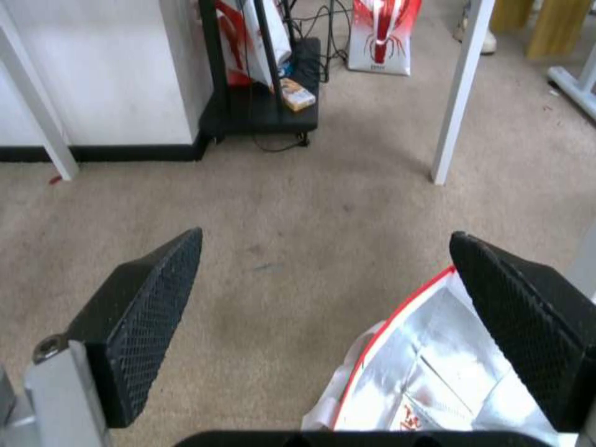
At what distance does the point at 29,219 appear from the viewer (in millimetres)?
905

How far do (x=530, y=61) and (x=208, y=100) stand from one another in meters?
1.546

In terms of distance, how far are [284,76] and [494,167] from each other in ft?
2.604

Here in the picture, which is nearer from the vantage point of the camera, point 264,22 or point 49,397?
point 49,397

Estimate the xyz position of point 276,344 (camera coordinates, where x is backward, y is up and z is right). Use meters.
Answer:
(-0.635, -0.189, -0.050)

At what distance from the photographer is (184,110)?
96.7 centimetres

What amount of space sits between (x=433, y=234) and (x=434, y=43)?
123.2 cm

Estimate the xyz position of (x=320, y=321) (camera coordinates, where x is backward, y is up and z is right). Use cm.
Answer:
(-66.5, -16.1, 4.5)

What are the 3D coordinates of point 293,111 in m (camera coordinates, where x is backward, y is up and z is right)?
(-1.081, 0.305, -0.023)

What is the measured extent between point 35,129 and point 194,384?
82.4 cm

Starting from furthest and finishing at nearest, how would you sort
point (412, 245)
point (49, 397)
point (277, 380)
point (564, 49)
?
1. point (564, 49)
2. point (412, 245)
3. point (277, 380)
4. point (49, 397)

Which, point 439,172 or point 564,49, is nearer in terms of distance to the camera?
point 439,172

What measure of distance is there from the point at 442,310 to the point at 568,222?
2.246 ft

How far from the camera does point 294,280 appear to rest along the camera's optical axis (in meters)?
0.741

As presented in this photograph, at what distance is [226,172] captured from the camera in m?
1.010

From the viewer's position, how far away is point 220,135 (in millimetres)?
1084

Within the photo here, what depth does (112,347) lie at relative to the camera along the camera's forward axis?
0.220ft

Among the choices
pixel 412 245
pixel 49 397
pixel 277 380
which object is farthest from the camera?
pixel 412 245

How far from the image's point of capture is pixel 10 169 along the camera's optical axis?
41.91 inches

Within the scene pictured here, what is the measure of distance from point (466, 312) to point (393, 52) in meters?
1.236

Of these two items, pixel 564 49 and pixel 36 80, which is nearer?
pixel 36 80

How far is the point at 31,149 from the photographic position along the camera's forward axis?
3.483 ft

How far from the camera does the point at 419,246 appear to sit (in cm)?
78.1
